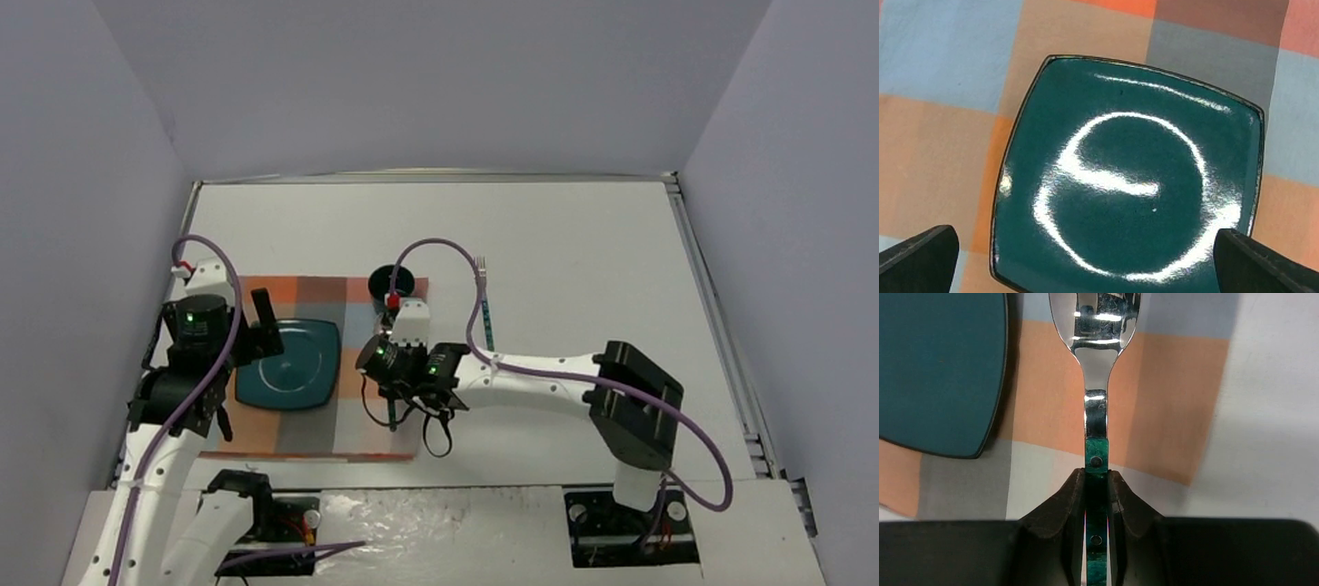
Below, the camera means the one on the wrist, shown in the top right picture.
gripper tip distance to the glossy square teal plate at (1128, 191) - 16.5 centimetres.
